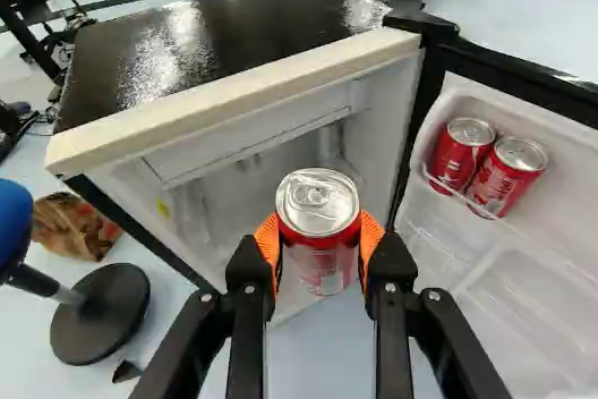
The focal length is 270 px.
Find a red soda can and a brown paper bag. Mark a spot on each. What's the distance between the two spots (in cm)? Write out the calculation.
Red soda can: pixel (467, 137), depth ≈ 32.4 cm
Brown paper bag: pixel (69, 226), depth ≈ 93.8 cm
Difference in the image plane ≈ 107.6 cm
Depth difference = 93.8 − 32.4 = 61.4 cm
Total distance = √(difference in the image plane² + depth difference²) = √(107.6² + 61.4²) = 123.9 cm
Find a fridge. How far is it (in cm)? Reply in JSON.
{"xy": [557, 282], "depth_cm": 35.0}
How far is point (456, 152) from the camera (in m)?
0.332
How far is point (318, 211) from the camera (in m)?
0.171
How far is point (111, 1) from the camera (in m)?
3.293
